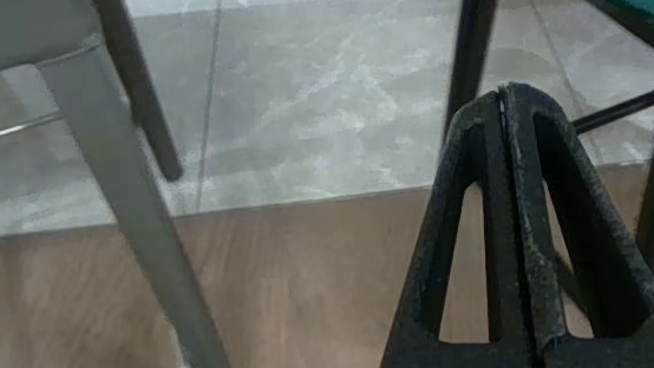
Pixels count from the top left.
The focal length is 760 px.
| estimated depth of the point at column 392, row 80 | 1.3 metres |
| distant one of the point at column 359, row 11, the point at column 236, row 170 | the point at column 359, row 11 |
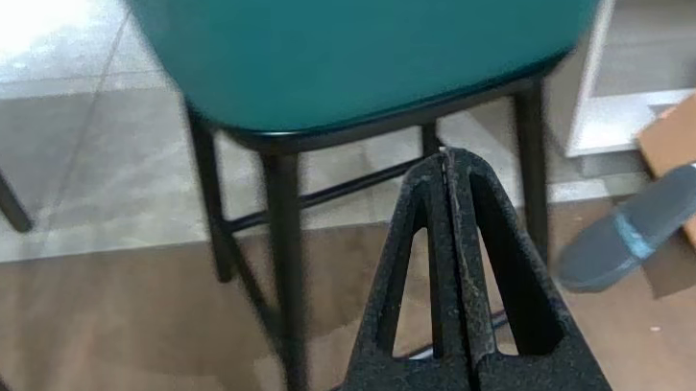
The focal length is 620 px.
| estimated depth of the point at column 321, row 234 | 1.1 metres |
| distant one of the point at column 318, row 221, the point at column 104, row 364 | the point at column 318, row 221 |
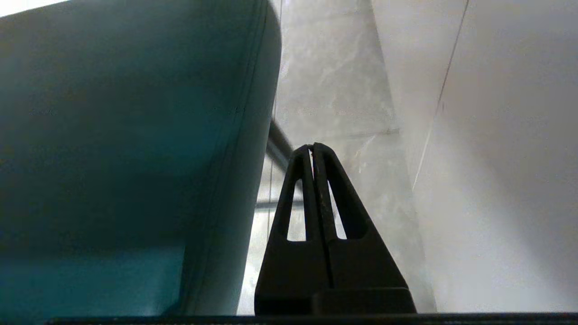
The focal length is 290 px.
| estimated depth of the point at column 408, row 188 | 0.7 metres |
| distant one of the point at column 372, row 72, the point at column 356, row 150 | the point at column 372, row 72 |
